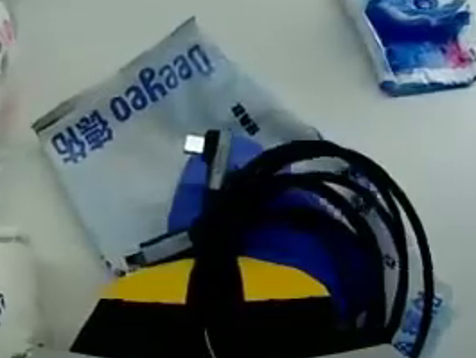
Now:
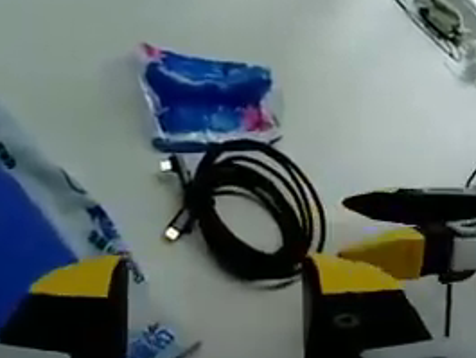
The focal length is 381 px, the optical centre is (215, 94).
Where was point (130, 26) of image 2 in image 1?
out of view
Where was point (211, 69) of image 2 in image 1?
[407, 3]
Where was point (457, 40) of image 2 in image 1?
out of view
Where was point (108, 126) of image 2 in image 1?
[335, 73]
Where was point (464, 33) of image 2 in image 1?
out of view
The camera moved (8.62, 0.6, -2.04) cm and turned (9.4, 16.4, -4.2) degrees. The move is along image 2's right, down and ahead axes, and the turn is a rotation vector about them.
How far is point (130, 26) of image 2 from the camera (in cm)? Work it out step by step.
Match in image 1: out of view, so can't triangulate
Depth by eye ~ 37.4 cm
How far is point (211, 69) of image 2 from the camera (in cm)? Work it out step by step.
Match in image 1: (407, 3)
Lens distortion: too large to triangulate
Depth by eye ~ 37.9 cm
